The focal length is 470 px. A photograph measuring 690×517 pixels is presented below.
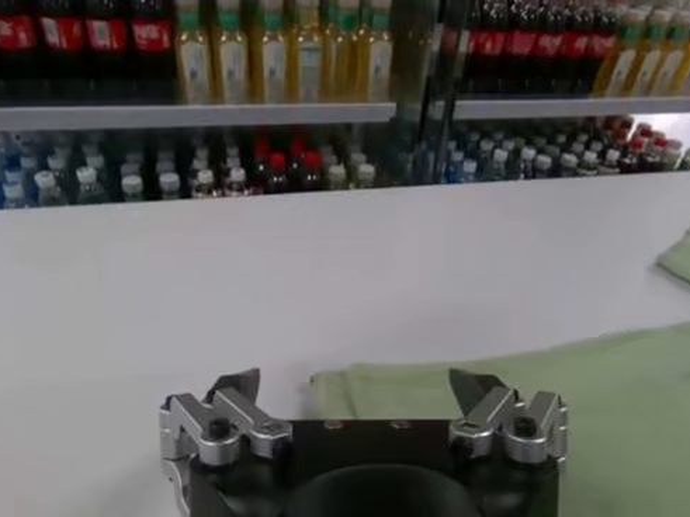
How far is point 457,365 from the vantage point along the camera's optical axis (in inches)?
11.32

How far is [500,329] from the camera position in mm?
319

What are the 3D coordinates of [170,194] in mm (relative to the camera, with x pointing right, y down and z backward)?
(-356, -130, -934)

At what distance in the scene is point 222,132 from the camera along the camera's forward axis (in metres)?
1.081

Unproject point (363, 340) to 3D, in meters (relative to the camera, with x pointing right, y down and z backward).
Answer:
(0.011, 0.053, -0.299)

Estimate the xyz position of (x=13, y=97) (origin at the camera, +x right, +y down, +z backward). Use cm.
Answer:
(-57.2, -27.7, -77.6)

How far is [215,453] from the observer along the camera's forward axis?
0.156 meters

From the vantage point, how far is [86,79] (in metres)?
0.803

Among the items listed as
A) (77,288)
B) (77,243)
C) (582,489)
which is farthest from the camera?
(77,243)

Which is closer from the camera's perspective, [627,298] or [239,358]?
[239,358]

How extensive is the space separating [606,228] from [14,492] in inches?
19.35

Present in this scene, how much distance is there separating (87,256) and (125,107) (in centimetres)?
57.8

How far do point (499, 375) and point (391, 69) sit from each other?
0.815 m

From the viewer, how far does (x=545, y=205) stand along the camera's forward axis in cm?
48.1

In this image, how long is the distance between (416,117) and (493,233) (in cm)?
56.4

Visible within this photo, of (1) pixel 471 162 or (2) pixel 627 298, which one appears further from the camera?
(1) pixel 471 162

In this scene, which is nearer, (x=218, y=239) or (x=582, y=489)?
(x=582, y=489)

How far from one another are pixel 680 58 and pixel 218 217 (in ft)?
4.119

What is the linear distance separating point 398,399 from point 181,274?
180 millimetres

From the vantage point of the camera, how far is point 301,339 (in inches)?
11.57

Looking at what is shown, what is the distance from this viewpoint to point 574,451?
24.4cm

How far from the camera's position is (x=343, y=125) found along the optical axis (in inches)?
46.61

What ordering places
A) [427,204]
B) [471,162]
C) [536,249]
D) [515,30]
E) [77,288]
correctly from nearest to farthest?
[77,288]
[536,249]
[427,204]
[515,30]
[471,162]
